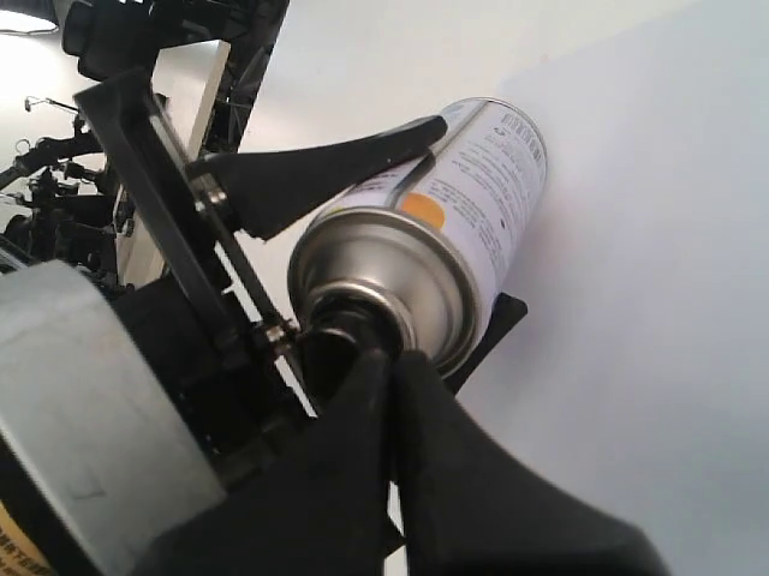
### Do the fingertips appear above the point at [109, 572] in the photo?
yes

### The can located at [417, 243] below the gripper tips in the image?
no

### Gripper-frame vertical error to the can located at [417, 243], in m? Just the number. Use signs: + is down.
-0.030

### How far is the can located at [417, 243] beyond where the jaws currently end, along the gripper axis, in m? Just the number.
0.030

